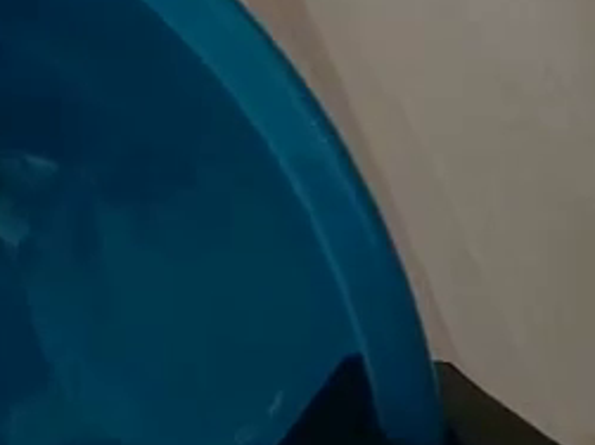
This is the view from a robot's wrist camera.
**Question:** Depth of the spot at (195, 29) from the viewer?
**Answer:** 8.6 centimetres

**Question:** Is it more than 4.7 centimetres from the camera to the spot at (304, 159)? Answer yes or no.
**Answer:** yes

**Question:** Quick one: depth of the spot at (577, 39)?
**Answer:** 21.5 centimetres

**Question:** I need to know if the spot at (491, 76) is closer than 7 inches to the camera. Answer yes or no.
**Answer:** no

